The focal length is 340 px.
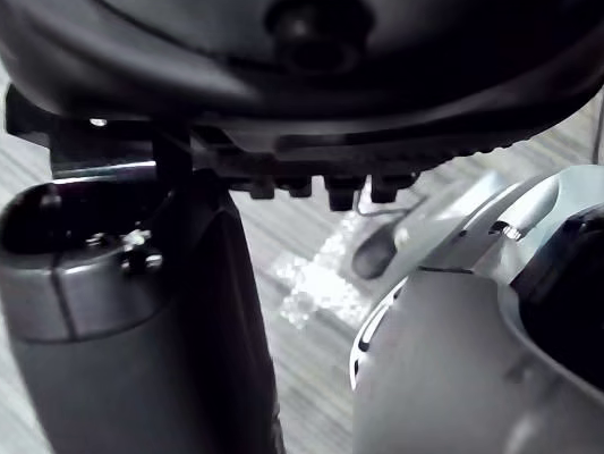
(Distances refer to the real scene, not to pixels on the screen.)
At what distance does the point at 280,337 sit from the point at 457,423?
0.60 m

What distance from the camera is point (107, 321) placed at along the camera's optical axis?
46mm

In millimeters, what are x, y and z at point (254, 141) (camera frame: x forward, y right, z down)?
(63, -9, -16)

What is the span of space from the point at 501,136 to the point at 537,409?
0.243 ft

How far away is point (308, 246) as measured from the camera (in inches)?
25.19

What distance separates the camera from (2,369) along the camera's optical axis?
759 mm

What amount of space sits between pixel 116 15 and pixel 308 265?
612mm

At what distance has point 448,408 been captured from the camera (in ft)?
0.37

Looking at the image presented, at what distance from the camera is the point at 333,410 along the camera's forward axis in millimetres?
693

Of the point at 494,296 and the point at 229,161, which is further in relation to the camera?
the point at 494,296

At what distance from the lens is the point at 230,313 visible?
0.207ft

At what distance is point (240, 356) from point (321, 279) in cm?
59.0

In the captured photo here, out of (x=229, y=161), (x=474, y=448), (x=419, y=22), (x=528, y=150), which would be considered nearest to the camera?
(x=419, y=22)

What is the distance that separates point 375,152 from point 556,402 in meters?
0.08

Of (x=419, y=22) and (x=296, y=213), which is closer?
(x=419, y=22)

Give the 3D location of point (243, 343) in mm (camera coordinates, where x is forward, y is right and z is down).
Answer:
(67, -12, 23)

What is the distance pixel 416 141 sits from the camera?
65 millimetres

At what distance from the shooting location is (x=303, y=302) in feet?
2.17

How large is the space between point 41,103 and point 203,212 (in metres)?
0.03

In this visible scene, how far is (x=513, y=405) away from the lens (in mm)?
98

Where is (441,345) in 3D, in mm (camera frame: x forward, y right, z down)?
(129, 51, 44)

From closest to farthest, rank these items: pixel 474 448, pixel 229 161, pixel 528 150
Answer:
pixel 229 161
pixel 474 448
pixel 528 150

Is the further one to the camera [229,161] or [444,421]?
[444,421]
